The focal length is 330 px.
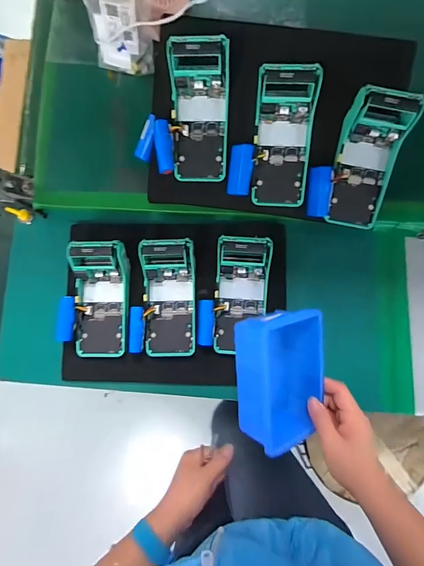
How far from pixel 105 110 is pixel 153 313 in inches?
13.83

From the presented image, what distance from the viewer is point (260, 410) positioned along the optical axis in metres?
0.345

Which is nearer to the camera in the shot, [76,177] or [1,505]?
[76,177]

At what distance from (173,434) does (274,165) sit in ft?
4.909

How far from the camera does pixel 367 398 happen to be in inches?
20.25

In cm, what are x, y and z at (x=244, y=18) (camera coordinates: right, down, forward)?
(5.5, -44.1, 55.7)

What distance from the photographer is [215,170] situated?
1.569 ft

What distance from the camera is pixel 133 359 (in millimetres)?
516

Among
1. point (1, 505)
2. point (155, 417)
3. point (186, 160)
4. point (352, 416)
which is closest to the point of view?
point (352, 416)

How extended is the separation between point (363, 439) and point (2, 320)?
0.540 m

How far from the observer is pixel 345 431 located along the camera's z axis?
0.368 m

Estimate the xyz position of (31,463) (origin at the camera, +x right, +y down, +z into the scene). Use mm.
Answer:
(-745, 743, 1375)

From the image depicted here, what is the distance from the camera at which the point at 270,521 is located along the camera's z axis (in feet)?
1.519

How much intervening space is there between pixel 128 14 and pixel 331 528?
0.762 metres

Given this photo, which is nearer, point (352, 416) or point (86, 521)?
point (352, 416)

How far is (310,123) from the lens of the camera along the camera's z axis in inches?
17.59

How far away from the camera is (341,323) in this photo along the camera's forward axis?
1.788 ft

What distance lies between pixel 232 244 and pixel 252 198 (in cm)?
7.6

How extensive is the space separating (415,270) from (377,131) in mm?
219

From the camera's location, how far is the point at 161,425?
64.05 inches

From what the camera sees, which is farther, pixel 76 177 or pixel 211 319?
pixel 76 177

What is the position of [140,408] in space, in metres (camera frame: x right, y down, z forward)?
(-0.350, 0.612, 1.631)

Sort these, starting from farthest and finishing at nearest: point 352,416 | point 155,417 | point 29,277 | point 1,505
point 155,417 → point 1,505 → point 29,277 → point 352,416
